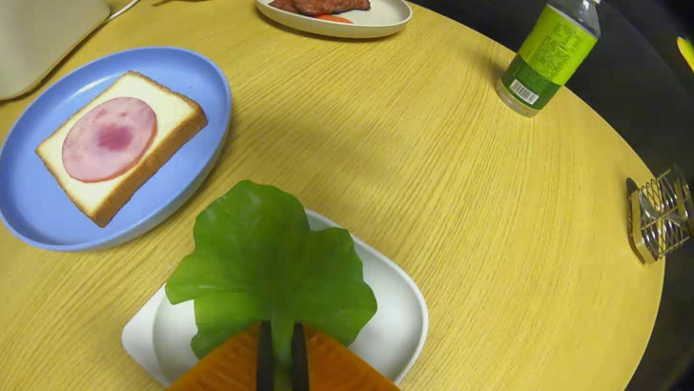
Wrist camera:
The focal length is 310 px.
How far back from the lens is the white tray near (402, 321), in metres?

Roughly 0.163 m.

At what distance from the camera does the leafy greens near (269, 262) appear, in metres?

0.151 m from the camera.

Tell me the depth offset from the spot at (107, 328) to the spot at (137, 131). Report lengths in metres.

Around 0.037 m, I think.

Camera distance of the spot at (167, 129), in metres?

I'd say 0.179 m.

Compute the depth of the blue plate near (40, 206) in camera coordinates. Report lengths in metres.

Around 0.145 m.

